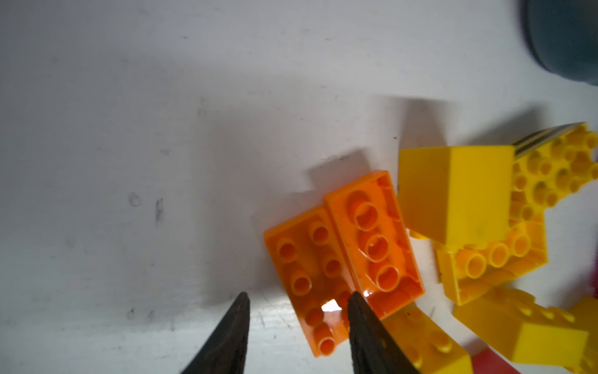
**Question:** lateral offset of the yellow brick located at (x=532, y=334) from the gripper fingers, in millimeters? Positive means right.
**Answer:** 115

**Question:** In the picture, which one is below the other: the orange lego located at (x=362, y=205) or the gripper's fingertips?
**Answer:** the gripper's fingertips

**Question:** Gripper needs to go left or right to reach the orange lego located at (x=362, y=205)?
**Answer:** right

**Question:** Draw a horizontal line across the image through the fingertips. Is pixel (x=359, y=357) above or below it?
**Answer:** below

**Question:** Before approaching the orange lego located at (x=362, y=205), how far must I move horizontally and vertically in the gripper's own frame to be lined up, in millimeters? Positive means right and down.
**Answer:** 31, -35

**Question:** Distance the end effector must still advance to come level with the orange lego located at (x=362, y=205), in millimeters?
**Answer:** 21

